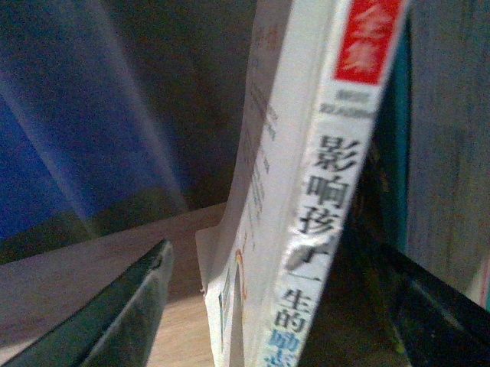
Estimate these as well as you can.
Which direction and how far sideways to align the fingertips with the teal-edged book near (x=400, y=115)? [mm] Digits only. Count right as positive. -> 37
Sideways and up-down adjustment to point the claw at the thin white-grey paperback near (x=306, y=153)? [mm] Digits only. Count right and down as positive. -> [3, -46]
From the wrist camera's point of view, how high or low is the teal-edged book near (x=400, y=115) relative to the gripper's aim? [mm] Digits only. Positive means down. -> -43
